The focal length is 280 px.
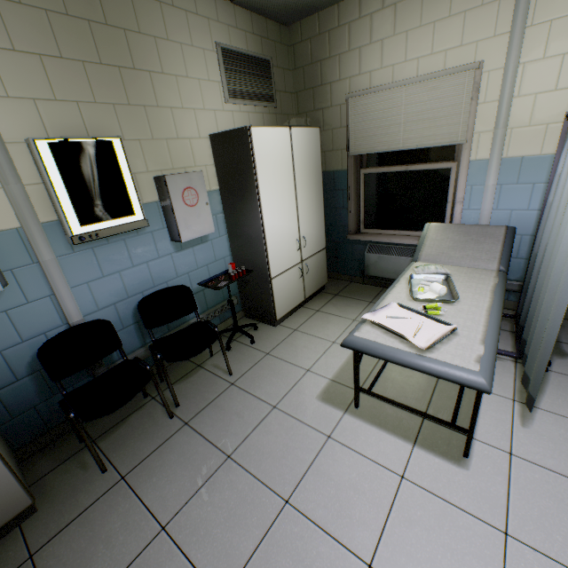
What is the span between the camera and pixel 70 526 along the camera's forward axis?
1.66 m

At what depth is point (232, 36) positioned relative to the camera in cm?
291

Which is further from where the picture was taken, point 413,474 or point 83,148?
point 83,148

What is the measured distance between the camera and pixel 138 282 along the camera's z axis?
101 inches

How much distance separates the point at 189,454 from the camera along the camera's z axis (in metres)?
2.00

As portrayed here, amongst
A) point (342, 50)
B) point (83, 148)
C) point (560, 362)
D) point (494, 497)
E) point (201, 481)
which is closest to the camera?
point (494, 497)

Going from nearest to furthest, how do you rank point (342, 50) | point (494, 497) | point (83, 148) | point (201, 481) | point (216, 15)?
point (494, 497) → point (201, 481) → point (83, 148) → point (216, 15) → point (342, 50)

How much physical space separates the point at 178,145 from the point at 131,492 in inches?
108

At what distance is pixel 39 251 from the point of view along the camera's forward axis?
6.38 ft

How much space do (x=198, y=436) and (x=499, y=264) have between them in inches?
115

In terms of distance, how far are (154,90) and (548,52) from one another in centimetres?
329

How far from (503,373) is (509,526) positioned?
125 cm

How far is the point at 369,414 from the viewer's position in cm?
215

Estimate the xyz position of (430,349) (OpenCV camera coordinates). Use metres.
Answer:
(0.85, 0.38, 1.64)

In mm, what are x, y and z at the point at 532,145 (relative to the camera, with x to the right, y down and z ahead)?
(2287, -1276, 2609)

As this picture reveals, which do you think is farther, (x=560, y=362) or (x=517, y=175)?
(x=517, y=175)

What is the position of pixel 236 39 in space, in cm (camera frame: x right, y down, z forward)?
(-49, -254, 295)

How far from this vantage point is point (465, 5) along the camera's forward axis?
8.30 ft

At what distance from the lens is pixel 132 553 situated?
151 centimetres

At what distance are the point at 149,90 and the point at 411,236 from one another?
3206 mm

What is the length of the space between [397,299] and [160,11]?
3033 mm

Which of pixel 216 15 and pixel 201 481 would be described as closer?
pixel 201 481

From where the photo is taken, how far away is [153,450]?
6.77ft
